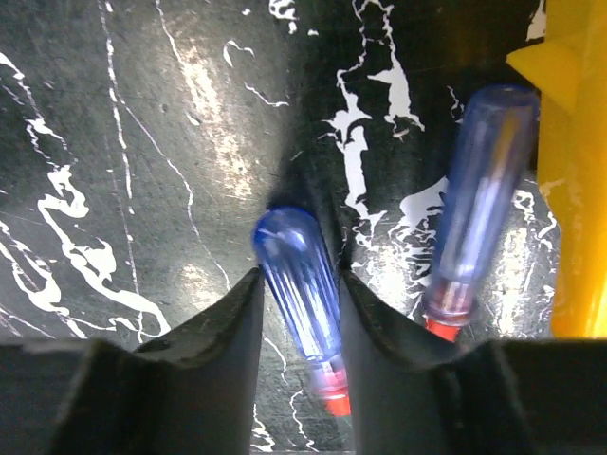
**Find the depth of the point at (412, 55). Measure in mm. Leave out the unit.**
97

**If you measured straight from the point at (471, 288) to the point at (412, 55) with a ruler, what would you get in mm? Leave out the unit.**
79

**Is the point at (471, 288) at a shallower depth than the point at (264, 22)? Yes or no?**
No

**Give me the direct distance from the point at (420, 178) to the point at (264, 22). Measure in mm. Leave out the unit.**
65

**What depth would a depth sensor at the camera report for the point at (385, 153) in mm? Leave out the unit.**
116

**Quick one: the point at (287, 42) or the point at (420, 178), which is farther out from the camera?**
point at (420, 178)

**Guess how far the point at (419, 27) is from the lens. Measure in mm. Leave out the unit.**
93

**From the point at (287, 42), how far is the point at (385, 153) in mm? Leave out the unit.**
43

